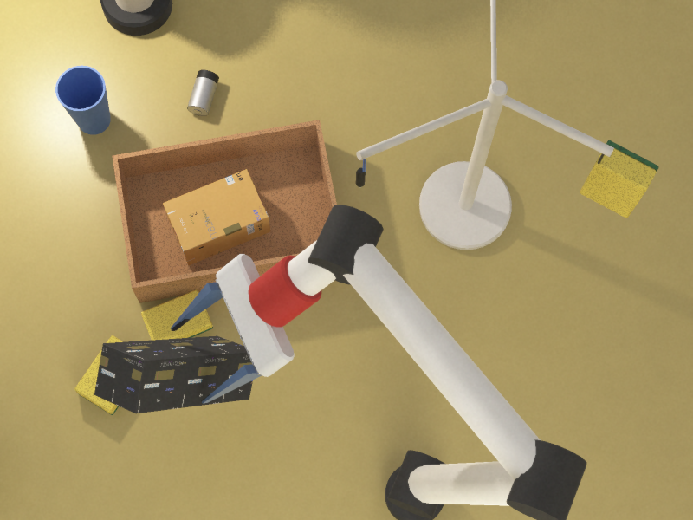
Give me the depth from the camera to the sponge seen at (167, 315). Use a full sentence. The photo places the sponge seen at (167, 315) at a depth of 1.79 m.
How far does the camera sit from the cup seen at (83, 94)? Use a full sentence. Seen from the camera, the cup seen at (83, 94) lies at a depth of 1.88 m.
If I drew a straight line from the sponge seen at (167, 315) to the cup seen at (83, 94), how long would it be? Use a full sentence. The sponge seen at (167, 315) and the cup seen at (83, 94) are 0.36 m apart.
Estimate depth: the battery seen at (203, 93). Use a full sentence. The battery seen at (203, 93) is at a depth of 1.89 m.
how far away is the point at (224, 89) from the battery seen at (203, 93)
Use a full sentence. Measured point to point, the battery seen at (203, 93) and the point at (224, 89) are 0.05 m apart.
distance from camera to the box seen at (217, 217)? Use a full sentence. In camera coordinates, the box seen at (217, 217) has a depth of 1.79 m.
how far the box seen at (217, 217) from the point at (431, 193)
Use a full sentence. The distance from the box seen at (217, 217) to the point at (431, 193) is 0.32 m.
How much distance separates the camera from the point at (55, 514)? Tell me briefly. The depth of the point at (55, 514) is 1.73 m.
